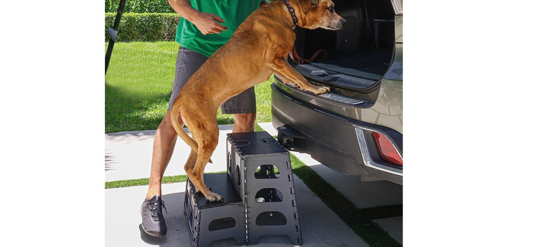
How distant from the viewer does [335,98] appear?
2900 millimetres

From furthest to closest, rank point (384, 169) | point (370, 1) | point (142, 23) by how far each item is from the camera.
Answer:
1. point (142, 23)
2. point (370, 1)
3. point (384, 169)

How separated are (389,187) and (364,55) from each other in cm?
100

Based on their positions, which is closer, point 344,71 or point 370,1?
point 344,71

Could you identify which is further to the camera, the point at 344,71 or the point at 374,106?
the point at 344,71

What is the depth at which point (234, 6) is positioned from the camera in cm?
302

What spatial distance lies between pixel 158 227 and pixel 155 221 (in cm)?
5

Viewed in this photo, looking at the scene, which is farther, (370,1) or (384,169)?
(370,1)

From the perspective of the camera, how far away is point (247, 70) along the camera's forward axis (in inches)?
106

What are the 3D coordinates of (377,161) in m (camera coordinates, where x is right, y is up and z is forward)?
(0.52, -0.18, 2.59)

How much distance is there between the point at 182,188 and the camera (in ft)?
12.8

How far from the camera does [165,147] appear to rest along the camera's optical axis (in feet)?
10.5

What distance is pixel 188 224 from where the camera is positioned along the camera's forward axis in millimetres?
3146

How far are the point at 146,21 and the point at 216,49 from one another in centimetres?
1103

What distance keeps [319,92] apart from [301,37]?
3.42 ft

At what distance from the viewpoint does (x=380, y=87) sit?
2.57 m

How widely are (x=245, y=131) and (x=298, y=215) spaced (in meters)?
0.70

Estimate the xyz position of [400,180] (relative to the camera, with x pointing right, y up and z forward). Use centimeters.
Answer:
(61, -27, 251)

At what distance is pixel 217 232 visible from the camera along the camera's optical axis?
2902 millimetres

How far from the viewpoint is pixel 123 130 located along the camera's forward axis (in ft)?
19.0

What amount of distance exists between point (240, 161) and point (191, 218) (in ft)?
1.56

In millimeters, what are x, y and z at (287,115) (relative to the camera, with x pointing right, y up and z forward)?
(114, 53, 3509)

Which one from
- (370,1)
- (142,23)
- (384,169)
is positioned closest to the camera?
(384,169)
